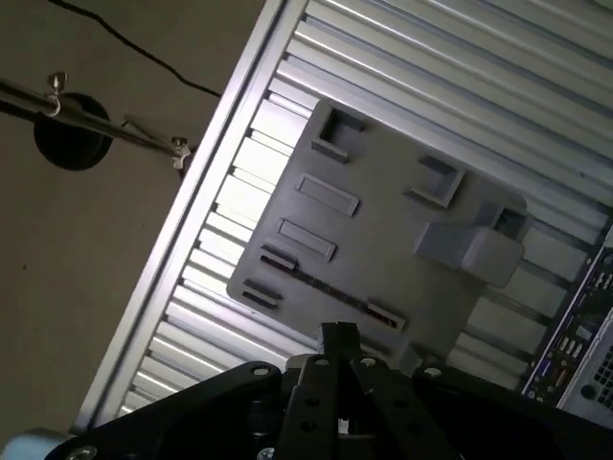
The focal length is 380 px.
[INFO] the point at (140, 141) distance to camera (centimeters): 64.5
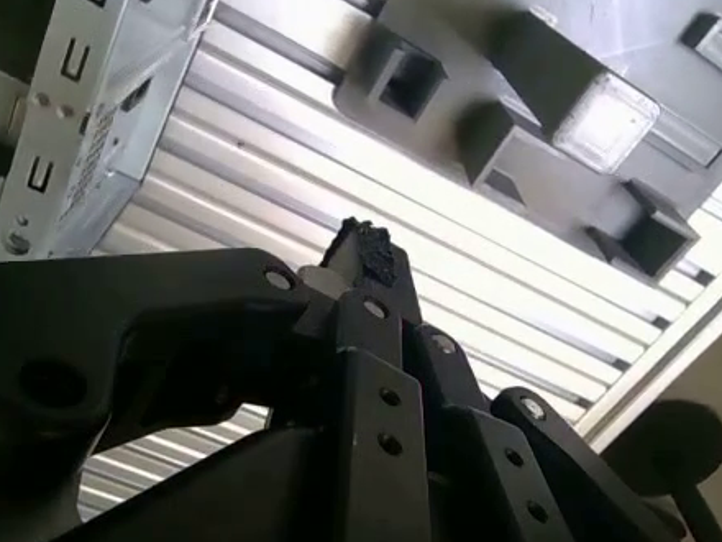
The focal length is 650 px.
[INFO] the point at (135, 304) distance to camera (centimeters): 8.4
